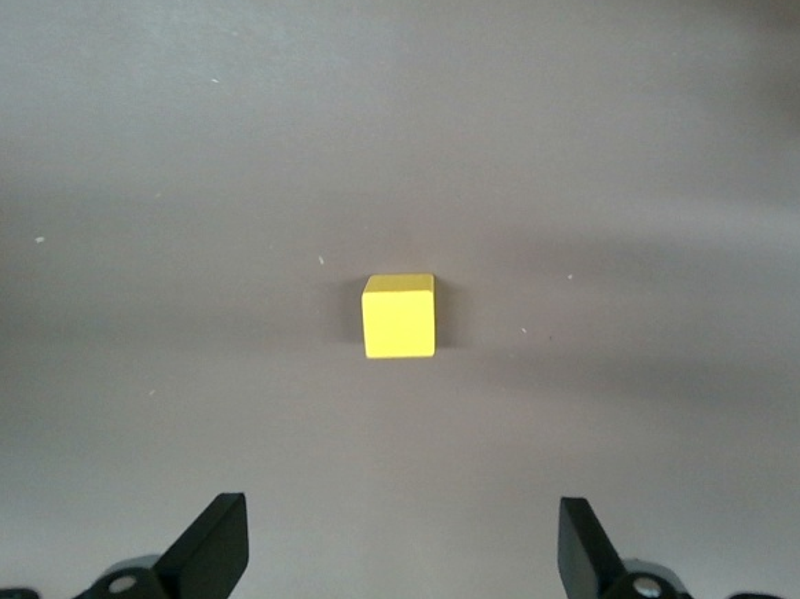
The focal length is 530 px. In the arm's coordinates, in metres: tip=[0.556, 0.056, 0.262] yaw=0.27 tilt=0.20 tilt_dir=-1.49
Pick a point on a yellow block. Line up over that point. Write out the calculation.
Yellow block: at (399, 301)
Where the gripper would land: (438, 289)
Error right in the picture ≈ -0.026 m
Error up in the picture ≈ 0.004 m
Picture right, in the arm's axes = (cos(yaw), sin(yaw)) = (cos(0.27), sin(0.27)) = (0.964, 0.267)
Picture up, in the arm's axes = (-sin(yaw), cos(yaw)) = (-0.267, 0.964)
Move = error right · picture right + error up · picture up = -0.026 · (0.964, 0.267) + 0.004 · (-0.267, 0.964) = (-0.026, -0.003) m
Goal = tip + move = (0.556, 0.056) + (-0.026, -0.003) = (0.530, 0.053) m
Distance to move = √((-0.026)² + (-0.003)²) = 0.026 m
Already lined up (within 0.02 m)? 0.026 ≥ 0.02, so no
